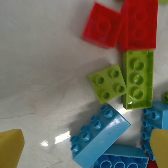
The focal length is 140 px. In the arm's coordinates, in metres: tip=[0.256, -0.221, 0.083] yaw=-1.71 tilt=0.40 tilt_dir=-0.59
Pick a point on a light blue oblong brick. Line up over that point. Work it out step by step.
Light blue oblong brick: at (99, 134)
Where the gripper would land: (76, 110)
Error right in the picture ≈ 0.019 m
Error up in the picture ≈ -0.016 m
Picture right, in the arm's axes = (cos(yaw), sin(yaw)) = (cos(-1.71), sin(-1.71)) = (-0.139, -0.990)
Picture up, in the arm's axes = (-sin(yaw), cos(yaw)) = (0.990, -0.139)
Move = error right × picture right + error up × picture up = 0.019 × (-0.139, -0.990) + (-0.016) × (0.990, -0.139) = (-0.018, -0.017) m
Target = tip + move = (0.256, -0.221) + (-0.018, -0.017) = (0.238, -0.238) m
Distance to move = √((-0.018)² + (-0.017)²) = 0.025 m
Already lined up (within 0.02 m)? 0.025 ≥ 0.02, so no
